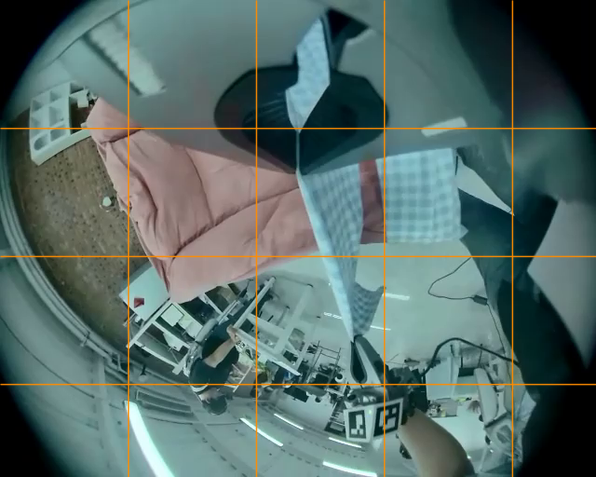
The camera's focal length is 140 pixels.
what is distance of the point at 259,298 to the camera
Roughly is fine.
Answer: approx. 149 centimetres
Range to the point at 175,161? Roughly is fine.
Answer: approx. 27 centimetres
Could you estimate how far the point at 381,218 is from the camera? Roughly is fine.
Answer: approx. 22 centimetres
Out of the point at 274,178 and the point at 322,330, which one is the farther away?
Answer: the point at 322,330
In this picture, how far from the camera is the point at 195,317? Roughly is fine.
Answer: approx. 207 centimetres
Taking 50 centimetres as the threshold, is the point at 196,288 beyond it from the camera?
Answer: no
